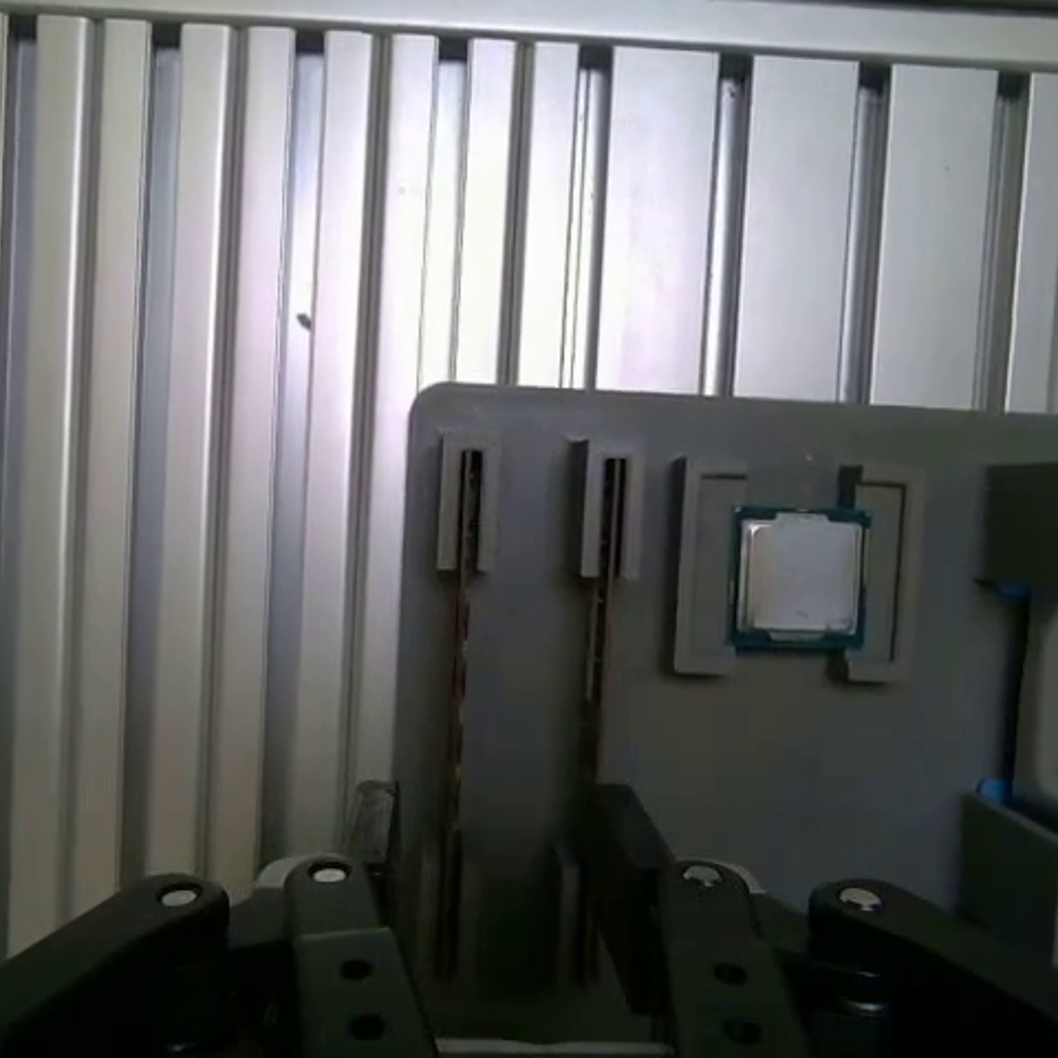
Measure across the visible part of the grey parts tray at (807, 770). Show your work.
True size: about 17.1 cm
Edges: (399, 683), (1009, 712)
Size in pixels = sqrt((1009 - 399)^2 + (712 - 683)^2) = 611 px
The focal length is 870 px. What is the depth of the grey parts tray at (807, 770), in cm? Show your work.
Distance = focal length * true size / size in pixels = 870 * 17.1 / 611 = 24.3 cm
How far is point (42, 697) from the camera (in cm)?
24.6
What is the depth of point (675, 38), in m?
0.240
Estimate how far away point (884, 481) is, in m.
0.227
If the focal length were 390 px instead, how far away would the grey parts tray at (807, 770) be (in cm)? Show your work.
Distance = focal length * true size / size in pixels = 390 * 17.1 / 611 = 10.9 cm
